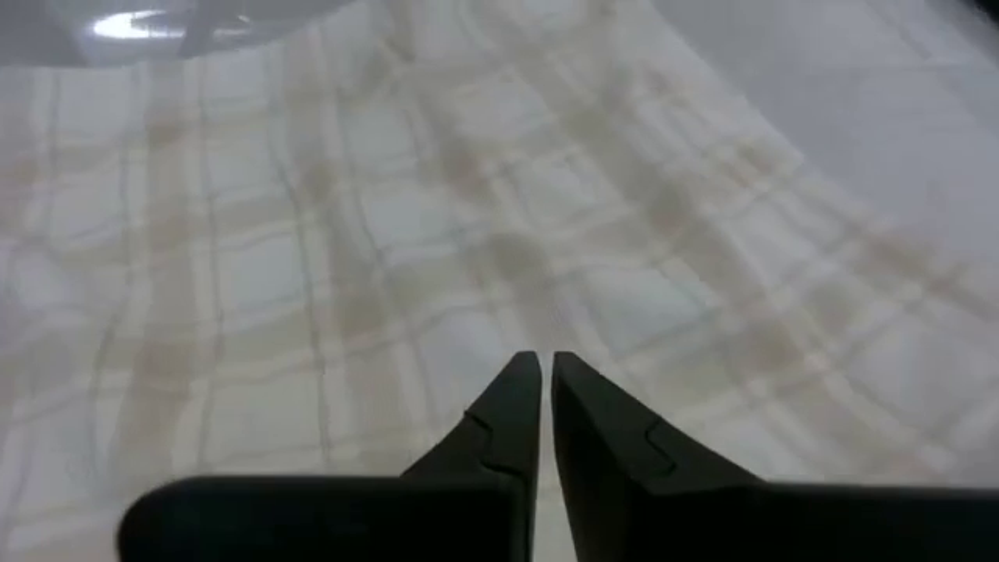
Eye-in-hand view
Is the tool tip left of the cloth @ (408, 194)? nope
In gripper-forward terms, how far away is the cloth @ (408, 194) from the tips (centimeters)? 14.9 centimeters
